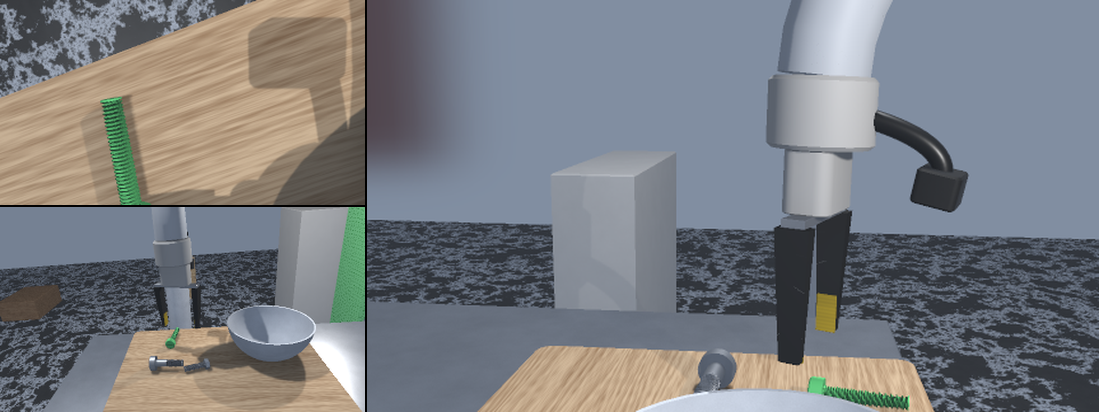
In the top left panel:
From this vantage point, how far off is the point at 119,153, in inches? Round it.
I'd estimate 6in.
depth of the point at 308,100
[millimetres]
Depth: 170mm.
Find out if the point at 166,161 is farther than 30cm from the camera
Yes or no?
No.
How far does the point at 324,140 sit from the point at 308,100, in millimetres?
It's about 26mm.
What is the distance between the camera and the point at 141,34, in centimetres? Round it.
Somewhere near 92cm.
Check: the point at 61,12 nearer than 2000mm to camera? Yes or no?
Yes.
